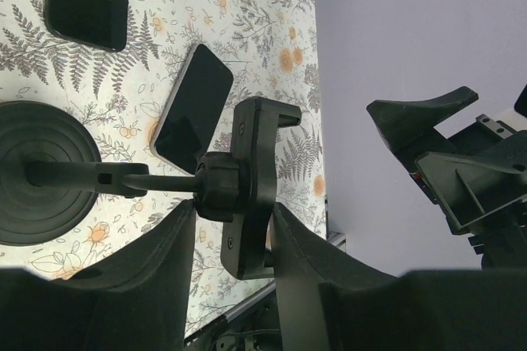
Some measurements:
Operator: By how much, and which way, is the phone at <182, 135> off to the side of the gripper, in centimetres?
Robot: left: 6.1 centimetres
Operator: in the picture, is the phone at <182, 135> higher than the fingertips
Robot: yes
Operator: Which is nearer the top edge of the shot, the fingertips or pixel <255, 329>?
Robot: the fingertips
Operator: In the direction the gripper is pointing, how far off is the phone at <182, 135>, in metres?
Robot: approx. 0.187 metres
